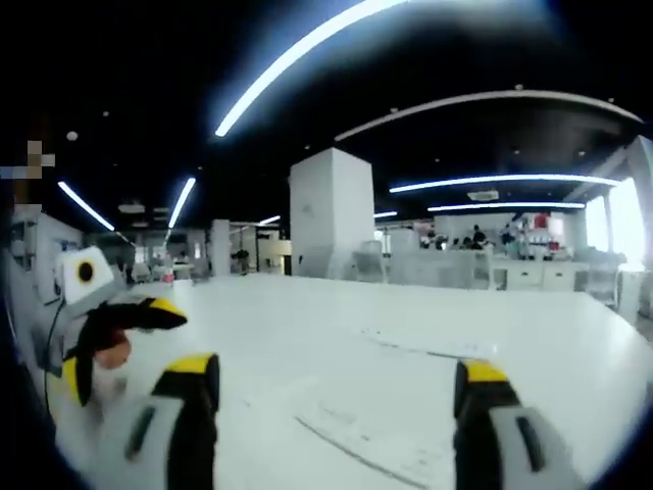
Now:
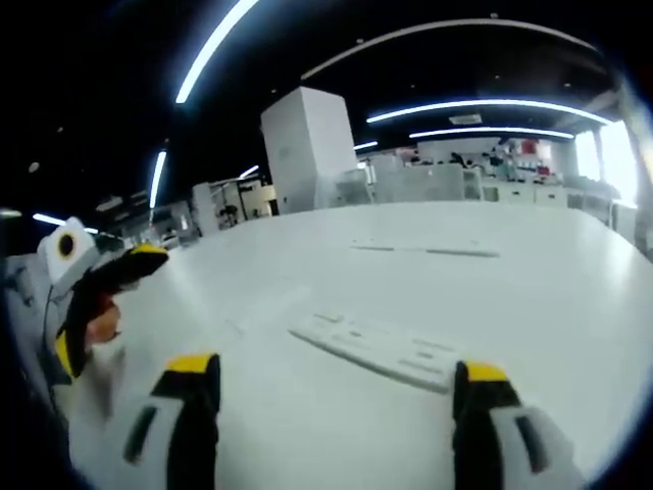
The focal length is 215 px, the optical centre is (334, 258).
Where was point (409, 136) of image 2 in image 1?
[427, 209]
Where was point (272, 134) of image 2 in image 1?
[299, 189]
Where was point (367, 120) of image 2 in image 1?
[390, 190]
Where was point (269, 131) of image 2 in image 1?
[296, 185]
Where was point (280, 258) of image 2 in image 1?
[289, 334]
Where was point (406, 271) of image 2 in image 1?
[407, 374]
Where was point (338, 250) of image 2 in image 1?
[346, 339]
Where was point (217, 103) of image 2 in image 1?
[252, 146]
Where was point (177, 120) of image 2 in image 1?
[213, 151]
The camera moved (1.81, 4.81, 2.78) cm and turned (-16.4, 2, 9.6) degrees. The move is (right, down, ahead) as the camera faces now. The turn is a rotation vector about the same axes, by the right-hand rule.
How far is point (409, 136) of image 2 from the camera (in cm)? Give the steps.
Same point in image 1: (427, 209)
Lens distortion: too large to triangulate
Estimated depth ≈ 417.5 cm
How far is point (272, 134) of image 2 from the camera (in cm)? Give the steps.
Same point in image 1: (299, 189)
Lens distortion: too large to triangulate
Estimated depth ≈ 261.3 cm
